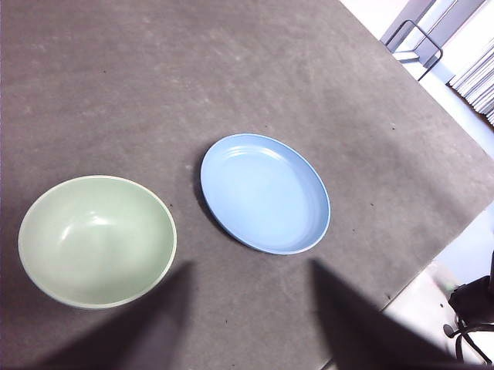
Does a forward translation of 20 cm leave the gripper's fingertips short of the point level with the blue plate at (265, 193)?
Yes.
are the fingers sitting to the left of the green bowl at (98, 235)?
No.
in the image, relative to the green bowl at (98, 235), is the blue plate at (265, 193) left or right?
right
